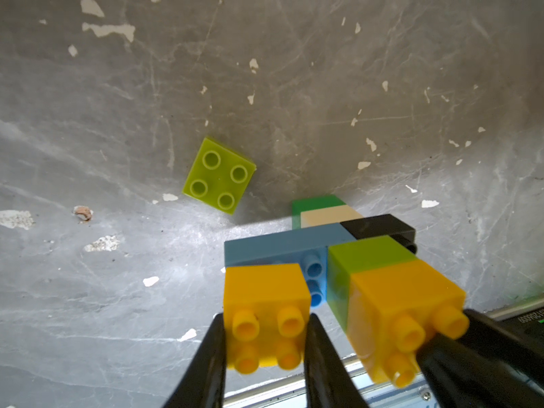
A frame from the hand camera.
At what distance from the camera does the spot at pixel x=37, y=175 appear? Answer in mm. Its depth is about 120 mm.
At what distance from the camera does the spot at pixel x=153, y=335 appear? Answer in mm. Its depth is about 171 mm.
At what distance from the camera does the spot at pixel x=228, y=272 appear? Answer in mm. Its depth is about 94 mm.
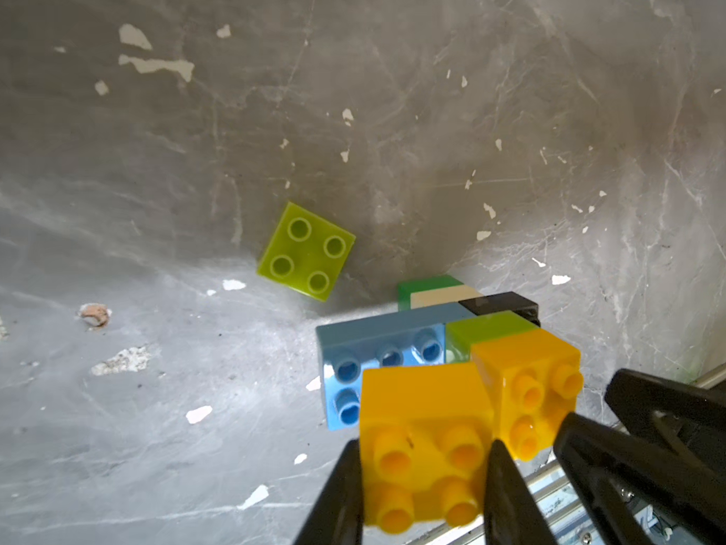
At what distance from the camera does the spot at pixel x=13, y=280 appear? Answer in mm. Its depth is about 152 mm.
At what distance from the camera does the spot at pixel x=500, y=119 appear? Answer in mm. Its depth is about 185 mm.
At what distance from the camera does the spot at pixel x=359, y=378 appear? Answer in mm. Its depth is about 133 mm.
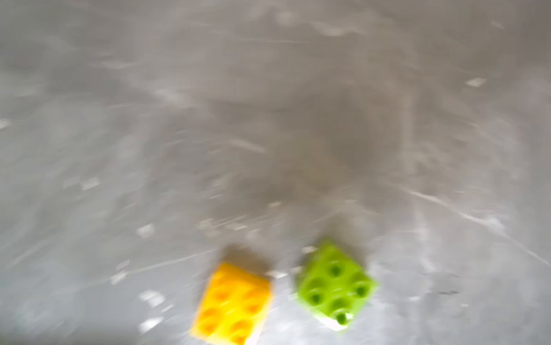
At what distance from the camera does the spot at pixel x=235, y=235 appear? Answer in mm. Its depth is about 179 mm.
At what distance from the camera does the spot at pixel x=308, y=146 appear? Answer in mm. Its depth is about 181 mm.
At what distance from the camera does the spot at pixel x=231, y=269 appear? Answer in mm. Its depth is about 162 mm.
